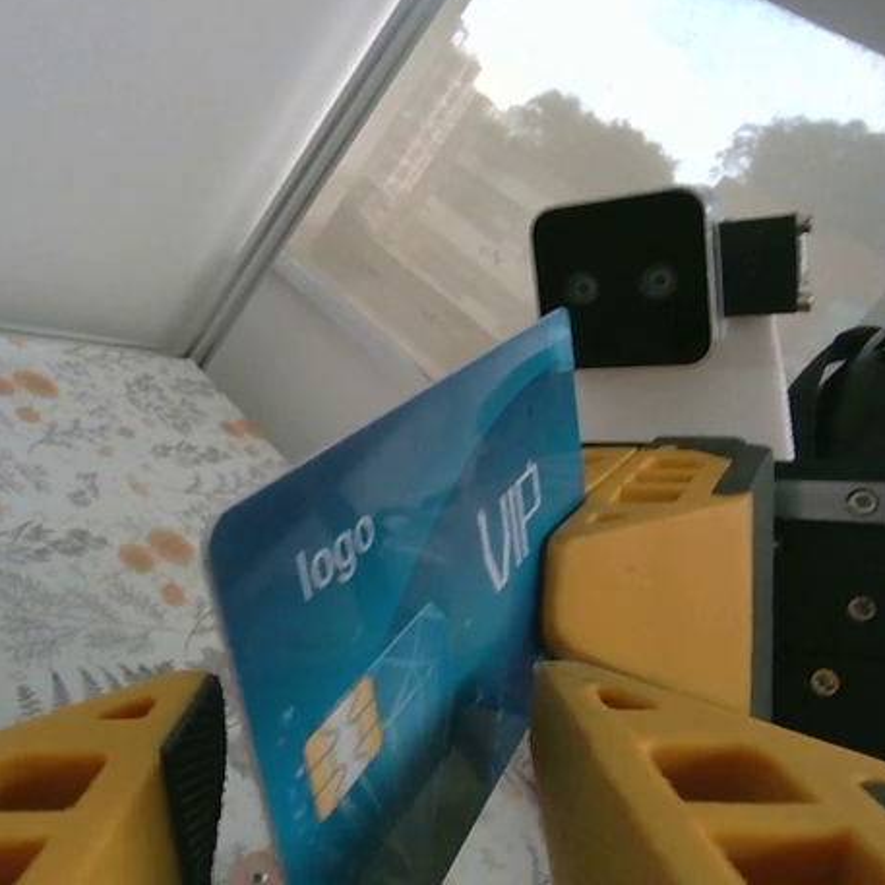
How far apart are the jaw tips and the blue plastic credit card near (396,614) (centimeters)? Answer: Close to 1.7cm.
